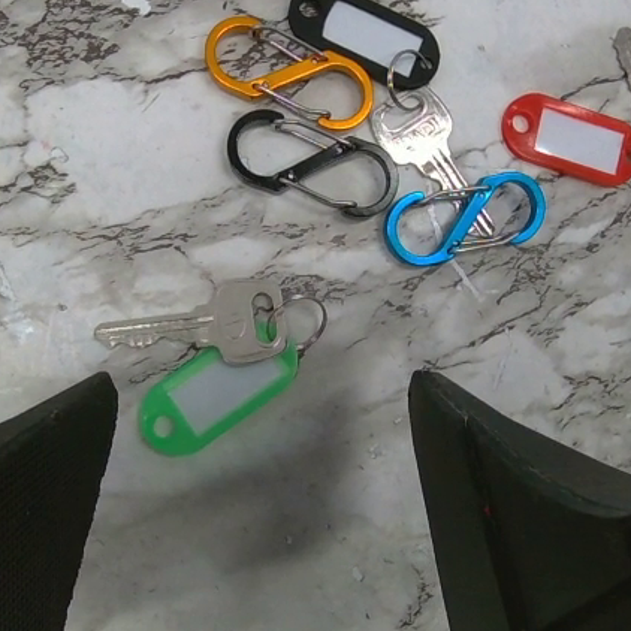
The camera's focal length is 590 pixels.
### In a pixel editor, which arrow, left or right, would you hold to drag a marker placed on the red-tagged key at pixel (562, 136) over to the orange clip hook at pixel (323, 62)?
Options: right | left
left

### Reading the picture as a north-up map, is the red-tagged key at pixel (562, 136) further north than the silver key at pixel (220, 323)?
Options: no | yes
yes

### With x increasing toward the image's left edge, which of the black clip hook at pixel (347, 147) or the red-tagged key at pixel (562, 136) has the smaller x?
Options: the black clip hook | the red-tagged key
the red-tagged key

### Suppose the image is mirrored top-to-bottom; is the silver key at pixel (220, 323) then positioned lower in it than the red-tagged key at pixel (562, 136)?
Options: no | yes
no

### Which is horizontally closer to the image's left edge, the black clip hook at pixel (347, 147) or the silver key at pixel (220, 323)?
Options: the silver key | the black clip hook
the silver key

